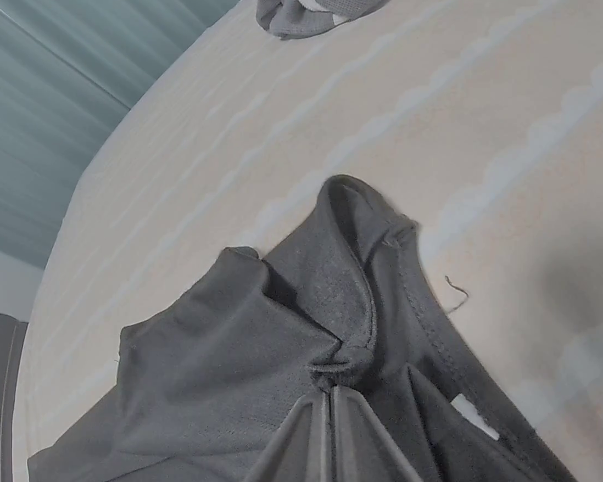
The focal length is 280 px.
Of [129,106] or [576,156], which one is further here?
[129,106]

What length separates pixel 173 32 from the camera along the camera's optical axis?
1130 millimetres

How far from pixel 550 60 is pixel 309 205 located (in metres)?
0.164

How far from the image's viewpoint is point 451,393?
0.268ft

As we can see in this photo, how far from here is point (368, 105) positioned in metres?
0.171

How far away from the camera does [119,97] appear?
1271 millimetres

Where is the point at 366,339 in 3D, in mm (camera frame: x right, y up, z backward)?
(24, -37, -102)

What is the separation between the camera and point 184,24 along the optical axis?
1117 mm

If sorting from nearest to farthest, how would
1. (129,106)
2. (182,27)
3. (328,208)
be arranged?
(328,208) < (182,27) < (129,106)

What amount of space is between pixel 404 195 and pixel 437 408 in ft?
0.303

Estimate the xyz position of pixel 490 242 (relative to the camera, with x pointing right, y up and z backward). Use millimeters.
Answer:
(74, -1, -97)

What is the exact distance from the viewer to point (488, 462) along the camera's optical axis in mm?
59

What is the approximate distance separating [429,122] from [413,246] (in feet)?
0.244

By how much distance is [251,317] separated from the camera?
0.132m

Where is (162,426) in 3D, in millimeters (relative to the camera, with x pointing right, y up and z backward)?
(-85, -109, -142)

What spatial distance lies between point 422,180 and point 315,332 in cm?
8.5

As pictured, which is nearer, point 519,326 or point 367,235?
point 519,326

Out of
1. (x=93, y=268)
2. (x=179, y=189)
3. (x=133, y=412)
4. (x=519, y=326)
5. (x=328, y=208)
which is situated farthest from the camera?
(x=93, y=268)

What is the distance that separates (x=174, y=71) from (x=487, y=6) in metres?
0.940

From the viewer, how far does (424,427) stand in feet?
0.252

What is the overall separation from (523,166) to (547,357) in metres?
0.078

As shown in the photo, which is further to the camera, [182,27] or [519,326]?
[182,27]

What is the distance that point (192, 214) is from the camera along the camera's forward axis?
9.56 inches
